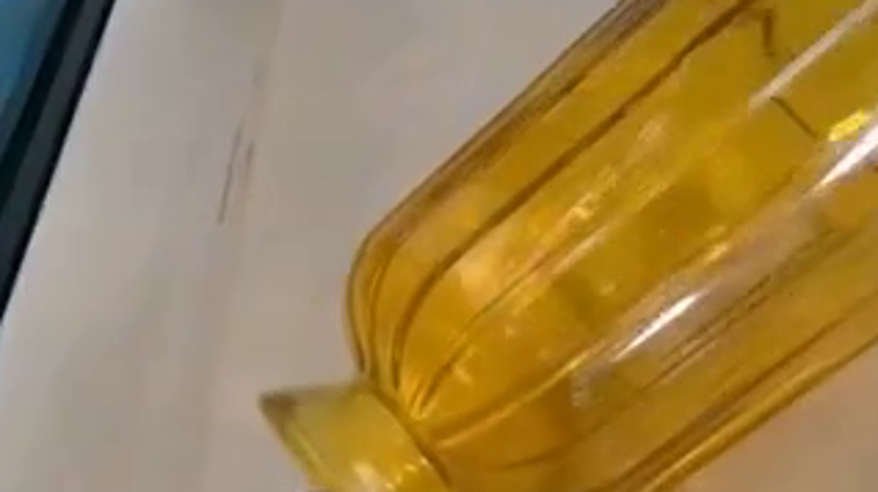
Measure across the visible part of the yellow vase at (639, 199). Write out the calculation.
True size ≈ 5.5 cm
Opposite edges: (544, 74), (790, 397)
Apparent size = √((790 − 544)² + (397 − 74)²) = 406 px
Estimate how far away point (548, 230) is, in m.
0.111
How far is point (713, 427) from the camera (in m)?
0.118
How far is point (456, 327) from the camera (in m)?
0.112
